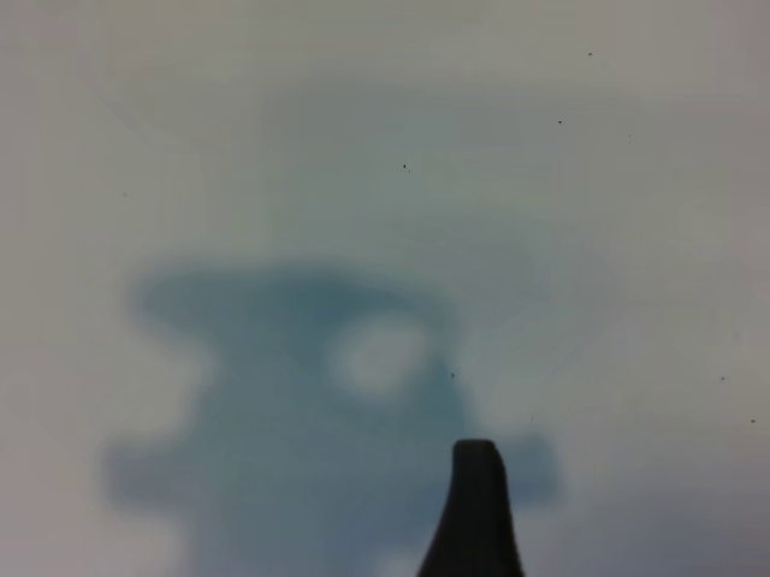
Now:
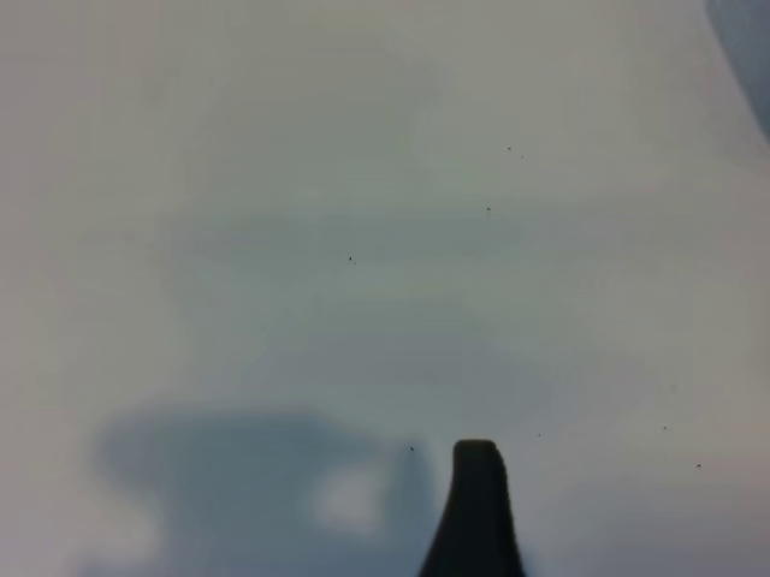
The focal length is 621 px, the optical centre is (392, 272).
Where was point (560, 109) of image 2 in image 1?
[644, 49]
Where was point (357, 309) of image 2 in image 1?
[398, 258]
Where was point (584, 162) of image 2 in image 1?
[663, 114]
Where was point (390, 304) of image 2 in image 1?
[433, 256]
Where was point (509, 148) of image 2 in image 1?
[581, 90]
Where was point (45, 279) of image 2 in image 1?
[73, 195]
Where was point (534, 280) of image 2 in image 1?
[591, 244]
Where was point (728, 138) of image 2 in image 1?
out of view
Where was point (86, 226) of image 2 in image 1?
[117, 141]
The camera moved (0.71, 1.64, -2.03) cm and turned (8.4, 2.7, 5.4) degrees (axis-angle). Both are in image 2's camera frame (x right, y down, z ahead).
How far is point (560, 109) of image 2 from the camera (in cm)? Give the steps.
Same point in image 1: (644, 49)
Lens distortion: small
Without the rotation = (644, 49) rotated by (-8.4, -2.7, -5.4) degrees = (584, 130)
Shift in x = 584 - 560 = 24 px
Pixels from centre = 584 - 392 = 192 px
Depth = (focal length × move right - pixels from centre × move ahead) / shift = (621 × 0.71 - 192 × (-2.03)) / 24 = (440.91 - (-389.76)) / 24 = 830.67 / 24 = 34.6 cm
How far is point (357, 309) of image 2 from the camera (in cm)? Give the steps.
Same point in image 1: (398, 258)
Lens distortion: small
Without the rotation = (398, 258) rotated by (-8.4, -2.7, -5.4) degrees = (372, 350)
Shift in y = 350 - 309 = 41 px
Pixels from centre = 350 - 272 = 78 px
Depth = (focal length × move down - pixels from centre × move ahead) / shift = (621 × 1.64 - 78 × (-2.03)) / 41 = (1018.44 - (-158.34)) / 41 = 1176.78 / 41 = 28.7 cm
